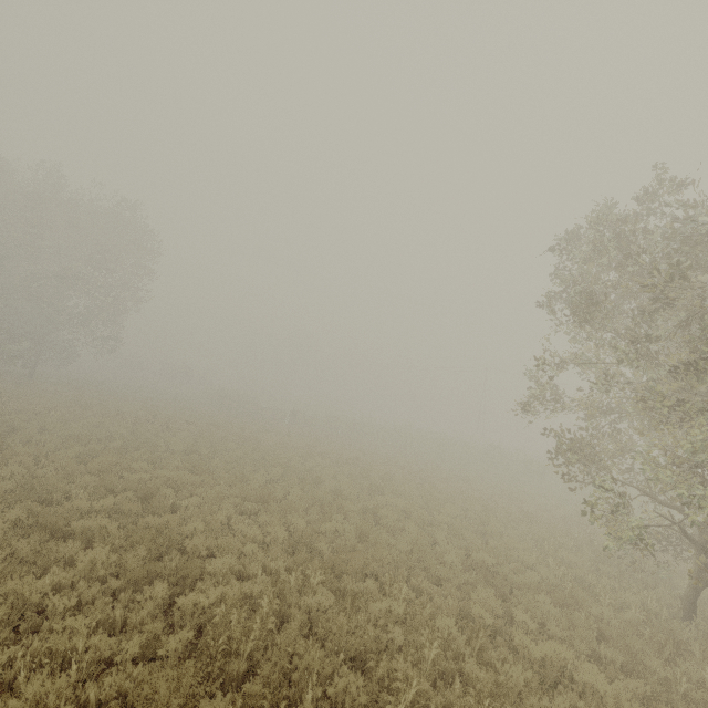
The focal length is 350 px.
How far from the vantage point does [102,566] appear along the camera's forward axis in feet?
21.0

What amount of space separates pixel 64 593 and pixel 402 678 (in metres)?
5.60

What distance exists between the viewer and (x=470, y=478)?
2386cm

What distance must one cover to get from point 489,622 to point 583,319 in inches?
296

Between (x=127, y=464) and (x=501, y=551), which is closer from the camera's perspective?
(x=501, y=551)

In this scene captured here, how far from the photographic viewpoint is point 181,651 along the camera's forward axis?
5.34 m

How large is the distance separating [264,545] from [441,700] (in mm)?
5121

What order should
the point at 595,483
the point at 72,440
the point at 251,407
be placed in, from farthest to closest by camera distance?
1. the point at 251,407
2. the point at 72,440
3. the point at 595,483

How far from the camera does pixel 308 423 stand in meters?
34.7

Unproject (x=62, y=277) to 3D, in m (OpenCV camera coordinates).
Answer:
(-21.35, -5.63, 25.92)

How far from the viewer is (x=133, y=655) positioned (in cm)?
500

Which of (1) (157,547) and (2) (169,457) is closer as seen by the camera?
(1) (157,547)

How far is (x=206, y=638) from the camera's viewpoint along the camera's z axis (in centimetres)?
551

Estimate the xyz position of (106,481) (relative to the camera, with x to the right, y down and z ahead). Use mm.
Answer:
(-6826, 3528, 9773)

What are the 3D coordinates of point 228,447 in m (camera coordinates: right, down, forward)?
(-6.56, 4.88, 18.48)

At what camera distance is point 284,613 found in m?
6.78

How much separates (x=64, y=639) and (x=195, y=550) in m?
3.09

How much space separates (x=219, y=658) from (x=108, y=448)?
11.4m

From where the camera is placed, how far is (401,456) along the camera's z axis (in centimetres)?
2672

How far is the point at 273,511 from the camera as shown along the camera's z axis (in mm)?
10891

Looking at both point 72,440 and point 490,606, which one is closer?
point 490,606

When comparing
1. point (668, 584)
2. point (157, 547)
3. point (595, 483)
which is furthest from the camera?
point (668, 584)
